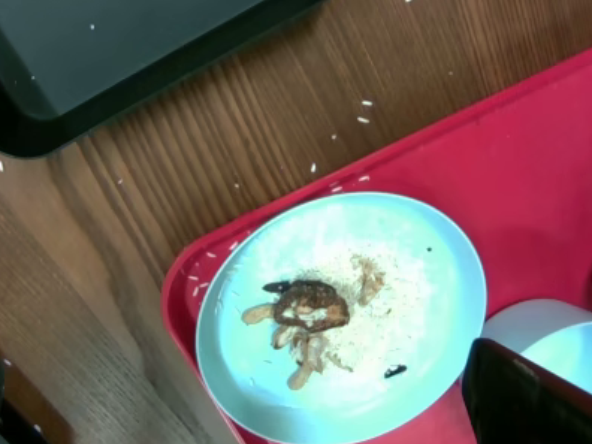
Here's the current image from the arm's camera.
Must the jaws be moved left so they line up with the red tray @ 538,166? (yes/no) No
How far does the hand have to reach forward to get level with the black tray @ 27,123? (Unit: cm) Roughly is fine. Say it as you would aloud. Seventeen centimetres
L/R offset to the light blue plate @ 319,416 from the tips? (Unit: cm) Roughly is fine. Say it as you would aloud. Right by six centimetres
sideways move needed to align with the black tray @ 27,123? (Unit: cm) Roughly is fine. Say it as you would aloud. Left by eleven centimetres
